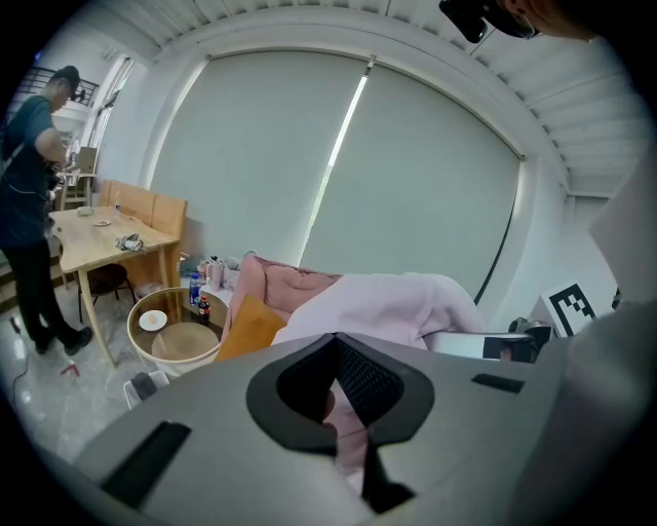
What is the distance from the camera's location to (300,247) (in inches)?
44.73

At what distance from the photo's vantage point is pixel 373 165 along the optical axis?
92.8cm

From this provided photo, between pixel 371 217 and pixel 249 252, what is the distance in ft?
3.108

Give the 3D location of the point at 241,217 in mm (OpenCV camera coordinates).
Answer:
(-673, -332, 1063)

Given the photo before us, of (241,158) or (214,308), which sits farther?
(241,158)

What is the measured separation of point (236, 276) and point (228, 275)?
8.8 centimetres

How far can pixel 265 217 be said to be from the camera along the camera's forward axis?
3.506 feet

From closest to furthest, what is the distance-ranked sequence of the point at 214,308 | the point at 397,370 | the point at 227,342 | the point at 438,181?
the point at 397,370
the point at 227,342
the point at 214,308
the point at 438,181

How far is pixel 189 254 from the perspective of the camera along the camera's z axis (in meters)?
1.119

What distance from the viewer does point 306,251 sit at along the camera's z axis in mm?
1064

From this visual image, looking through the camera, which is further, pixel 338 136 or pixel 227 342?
pixel 338 136

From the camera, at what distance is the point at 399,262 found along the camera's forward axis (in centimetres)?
109.0

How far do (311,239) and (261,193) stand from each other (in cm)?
50.7

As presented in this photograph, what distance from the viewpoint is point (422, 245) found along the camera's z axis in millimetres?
1056

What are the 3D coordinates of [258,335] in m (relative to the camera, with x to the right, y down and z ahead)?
(-0.243, 0.252, 0.467)

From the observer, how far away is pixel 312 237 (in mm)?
1042

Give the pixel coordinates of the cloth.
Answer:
[380, 308]

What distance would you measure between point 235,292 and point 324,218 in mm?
696
